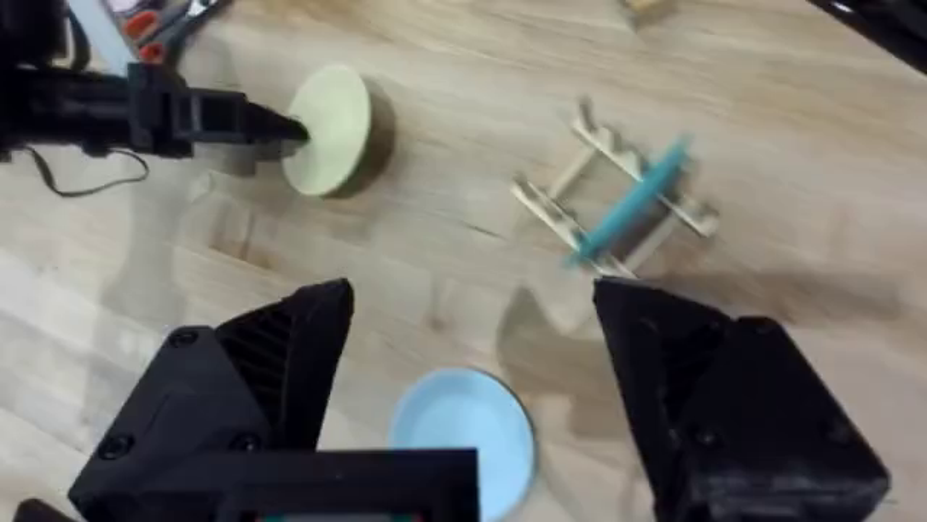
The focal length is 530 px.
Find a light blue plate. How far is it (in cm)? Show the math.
Position in the image: (458, 412)
Edges: (413, 387), (529, 483)
Span in the image = √((529 - 413)² + (483 - 387)²) = 151 px
True span ≈ 11.3 cm
Distance from the camera = focal length · true span / span in the image = 530 · 11.3 / 151 = 39.7 cm
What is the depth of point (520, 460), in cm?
39.4
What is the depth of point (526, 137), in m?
0.430
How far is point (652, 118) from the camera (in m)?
0.405
